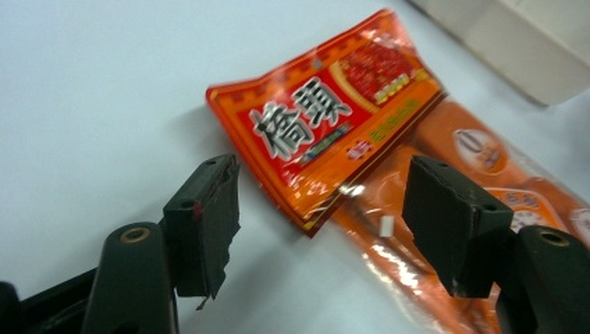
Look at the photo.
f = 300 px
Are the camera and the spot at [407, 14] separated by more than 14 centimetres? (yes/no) yes
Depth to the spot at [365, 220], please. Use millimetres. 155 millimetres
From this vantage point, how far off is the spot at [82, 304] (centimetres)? 6.1 centimetres
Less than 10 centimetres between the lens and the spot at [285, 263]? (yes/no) no
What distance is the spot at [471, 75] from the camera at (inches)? 11.1 inches
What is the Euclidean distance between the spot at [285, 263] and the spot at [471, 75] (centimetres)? 25.7 centimetres
